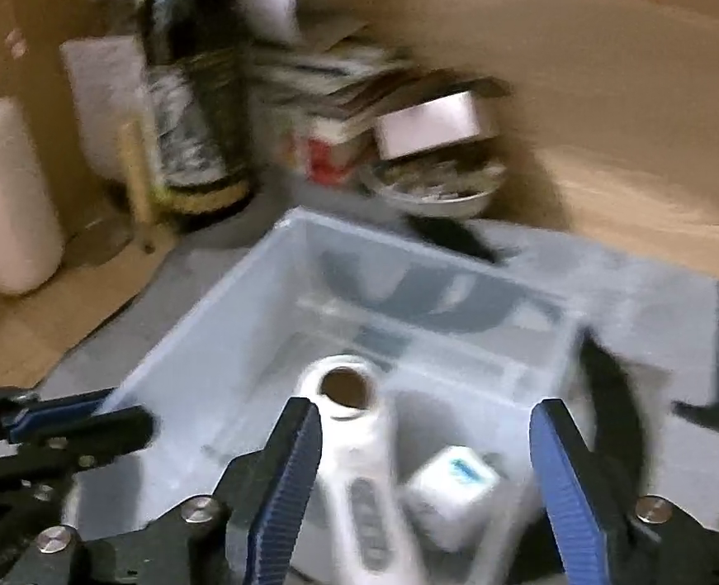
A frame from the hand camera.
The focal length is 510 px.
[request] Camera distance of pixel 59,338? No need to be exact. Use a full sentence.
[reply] Relative to the camera, pixel 59,338 sits at a depth of 334 mm.
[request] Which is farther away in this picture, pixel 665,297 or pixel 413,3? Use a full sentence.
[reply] Ranking pixel 665,297 and pixel 413,3 by depth, the farther comes out as pixel 413,3.
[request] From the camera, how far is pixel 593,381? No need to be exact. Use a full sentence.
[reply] Pixel 593,381 is at a depth of 278 mm.
